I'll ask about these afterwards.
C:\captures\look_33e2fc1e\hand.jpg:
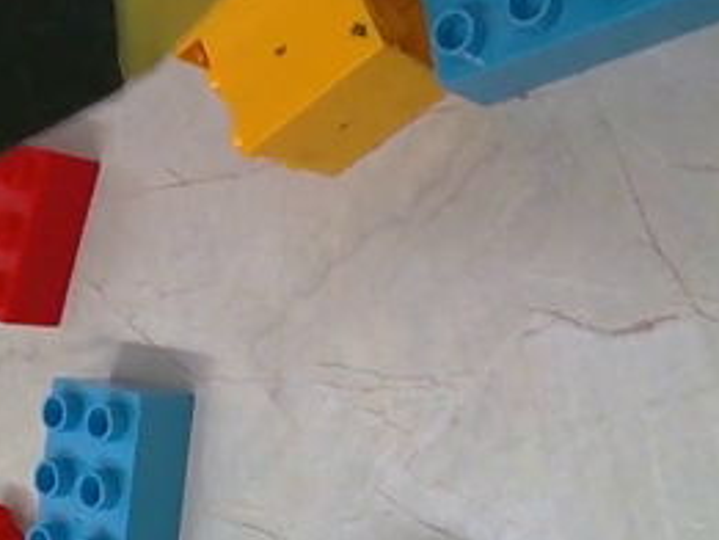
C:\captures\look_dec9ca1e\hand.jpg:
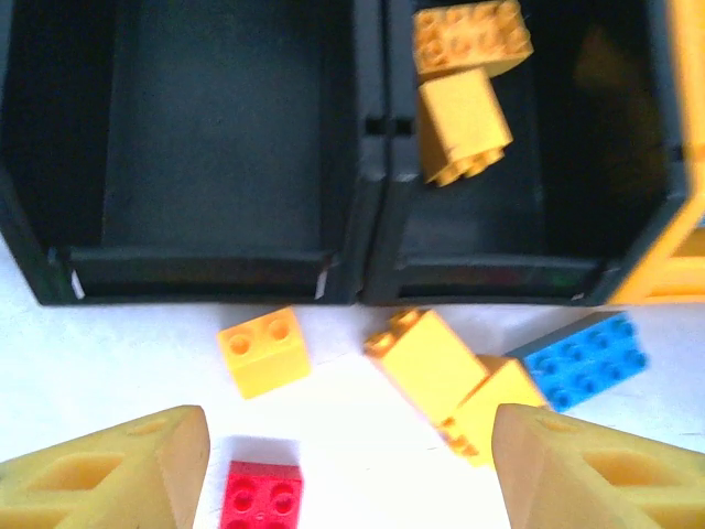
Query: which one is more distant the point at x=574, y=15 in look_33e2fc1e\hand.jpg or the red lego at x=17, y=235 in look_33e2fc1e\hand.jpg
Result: Out of the point at x=574, y=15 in look_33e2fc1e\hand.jpg and the red lego at x=17, y=235 in look_33e2fc1e\hand.jpg, the one further from the camera is the red lego at x=17, y=235 in look_33e2fc1e\hand.jpg.
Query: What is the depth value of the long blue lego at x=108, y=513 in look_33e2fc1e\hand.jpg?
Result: The camera is separated from the long blue lego at x=108, y=513 in look_33e2fc1e\hand.jpg by 256 mm.
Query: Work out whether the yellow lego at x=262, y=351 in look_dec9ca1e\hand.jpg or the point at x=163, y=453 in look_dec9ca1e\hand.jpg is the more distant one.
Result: Given the yellow lego at x=262, y=351 in look_dec9ca1e\hand.jpg and the point at x=163, y=453 in look_dec9ca1e\hand.jpg, the farther one from the lens is the yellow lego at x=262, y=351 in look_dec9ca1e\hand.jpg.
